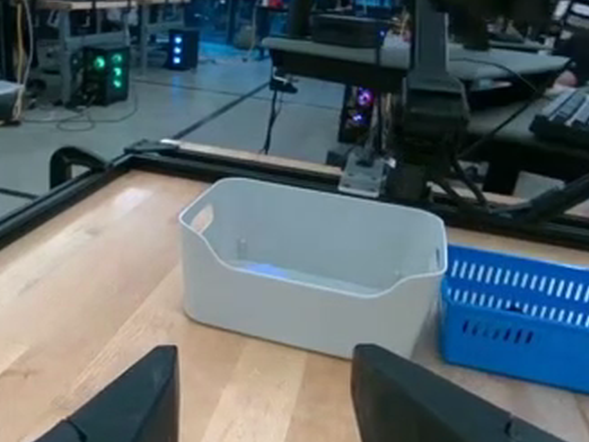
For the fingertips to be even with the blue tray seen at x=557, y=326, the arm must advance 25.1 centimetres.
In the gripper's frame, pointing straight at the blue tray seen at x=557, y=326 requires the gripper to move down.
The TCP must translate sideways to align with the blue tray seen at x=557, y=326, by 22.1 centimetres to the right.
